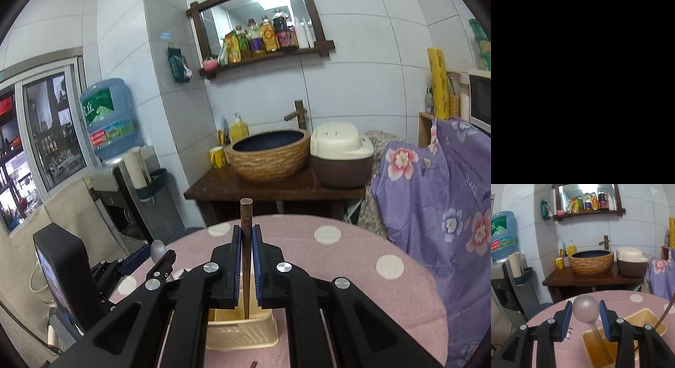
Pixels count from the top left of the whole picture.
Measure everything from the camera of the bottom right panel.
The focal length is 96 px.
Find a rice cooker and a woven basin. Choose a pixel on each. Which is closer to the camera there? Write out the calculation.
Rice cooker: at (631, 262), depth ≈ 53.8 cm
Woven basin: at (591, 261), depth ≈ 62.7 cm
Comparison: 53.8 < 62.7
Closer to the camera: rice cooker
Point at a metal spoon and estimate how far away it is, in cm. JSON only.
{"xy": [586, 310], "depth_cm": 11.2}
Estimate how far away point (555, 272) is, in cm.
87.2
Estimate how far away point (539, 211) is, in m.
0.59
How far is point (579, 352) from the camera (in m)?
0.22
